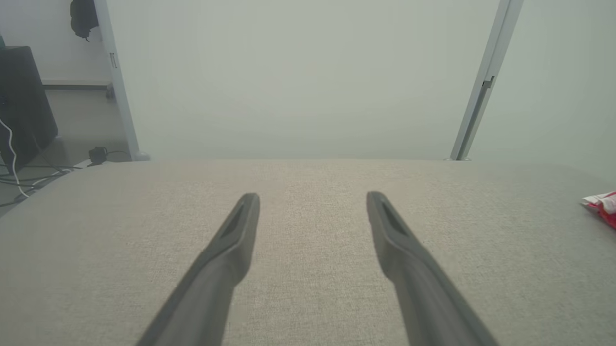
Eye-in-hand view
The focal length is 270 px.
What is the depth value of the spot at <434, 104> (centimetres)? The spot at <434, 104> sits about 80.6 centimetres away.
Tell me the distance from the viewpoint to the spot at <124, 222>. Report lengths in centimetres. Approximately 31.6 centimetres.
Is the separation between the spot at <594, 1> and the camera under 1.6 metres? yes
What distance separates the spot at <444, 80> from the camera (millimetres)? About 777 millimetres.
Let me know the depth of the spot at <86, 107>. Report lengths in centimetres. It's 217.2 centimetres away.
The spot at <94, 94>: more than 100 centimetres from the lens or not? yes
